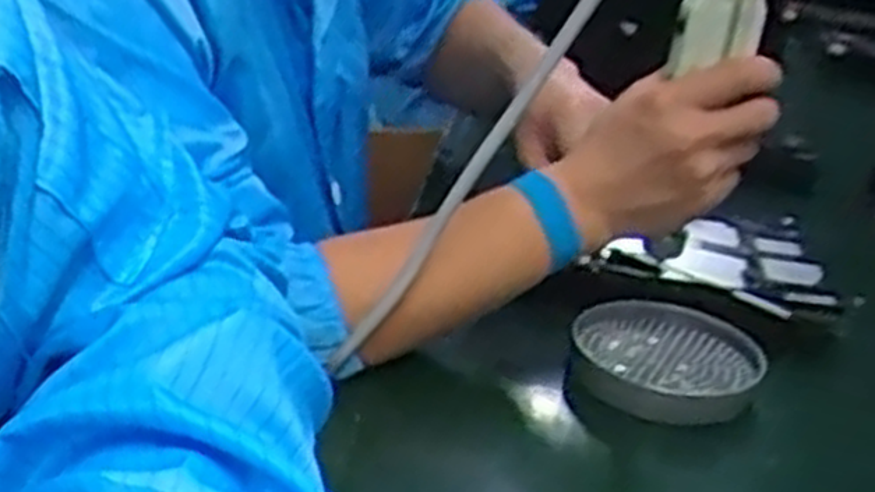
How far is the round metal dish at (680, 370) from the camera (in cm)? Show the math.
Edge pixels: (570, 333), (766, 372)
Actual size: about 12.5 cm
Size in the image = sqrt((766 - 570)^2 + (372 - 333)^2) = 200 px
Focal length: about 1110 px
Distance from the camera = focal length * actual size / size in the image = 1110 * 12.5 / 200 = 69.4 cm
